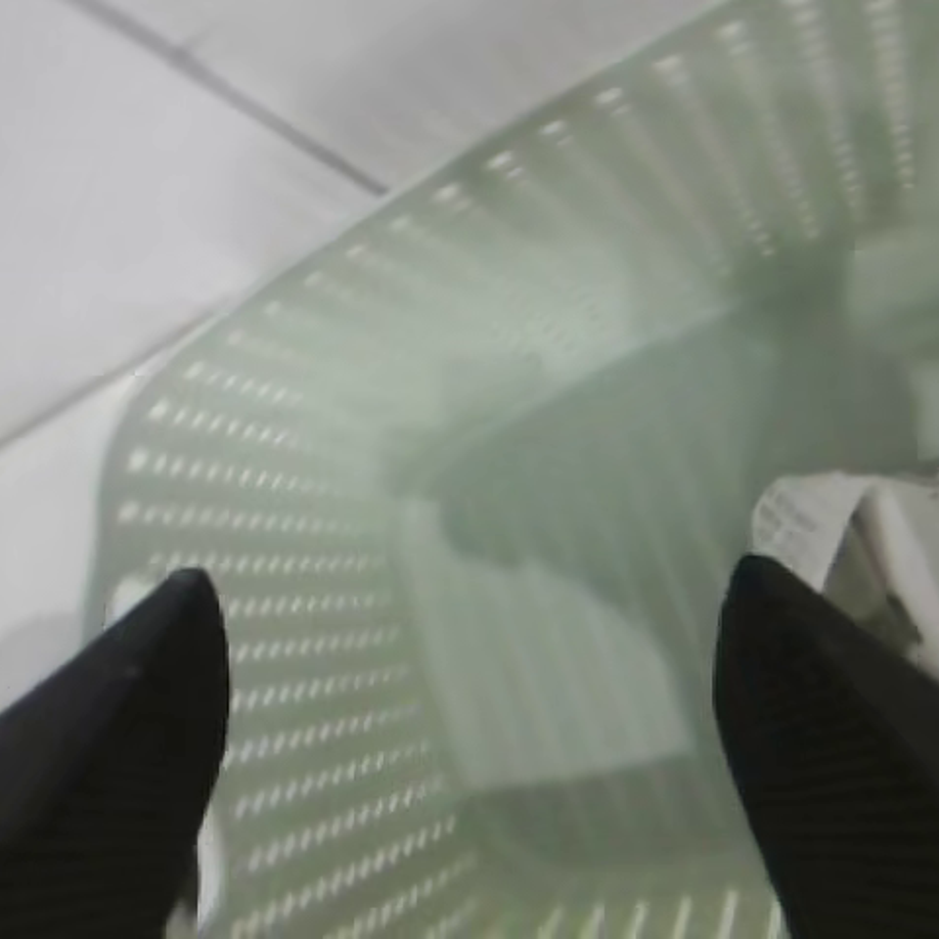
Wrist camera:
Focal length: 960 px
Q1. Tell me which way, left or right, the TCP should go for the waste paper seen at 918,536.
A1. right

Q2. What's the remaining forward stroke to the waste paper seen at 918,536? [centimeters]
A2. approx. 5.3 centimeters

